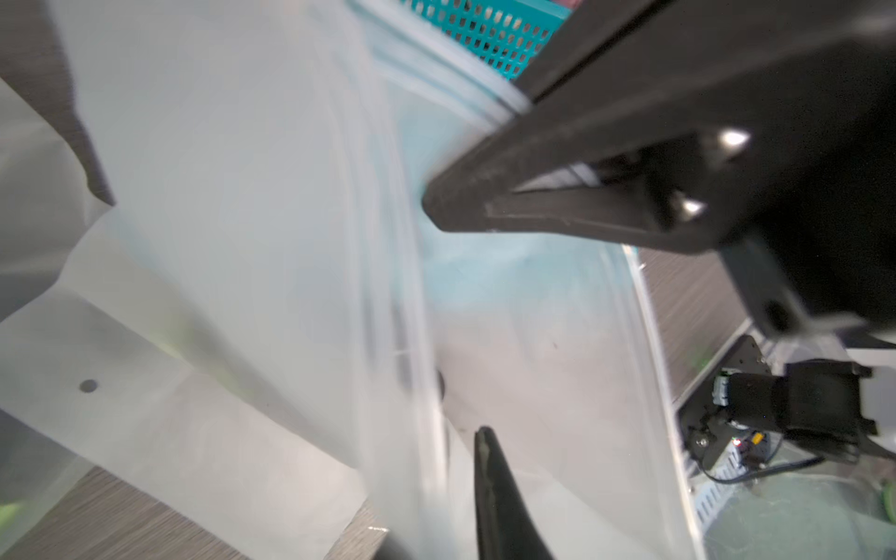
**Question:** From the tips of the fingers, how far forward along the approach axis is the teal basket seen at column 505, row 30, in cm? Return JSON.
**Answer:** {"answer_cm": 31.2}

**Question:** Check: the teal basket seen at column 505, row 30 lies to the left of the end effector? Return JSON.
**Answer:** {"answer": false}

